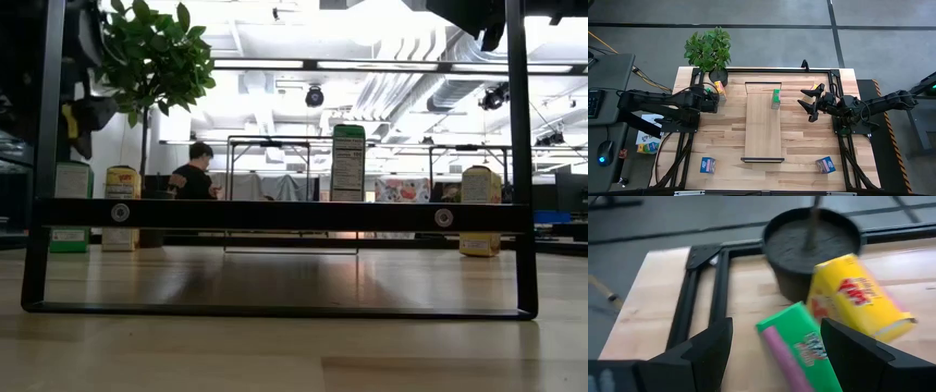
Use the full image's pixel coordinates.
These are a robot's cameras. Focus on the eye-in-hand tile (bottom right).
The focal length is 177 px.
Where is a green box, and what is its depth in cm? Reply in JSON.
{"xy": [799, 348], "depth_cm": 11.9}
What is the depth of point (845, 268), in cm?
14.5
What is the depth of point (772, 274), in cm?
31.8
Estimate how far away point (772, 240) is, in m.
0.241
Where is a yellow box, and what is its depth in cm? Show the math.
Location: (858, 297)
Edges: (816, 265), (888, 342)
Span in the image = √((888 − 816)² + (342 − 265)²) = 105 px
True span ≈ 8.2 cm
Distance from the camera = focal length × true span / span in the image = 177 × 8.2 / 105 = 13.8 cm
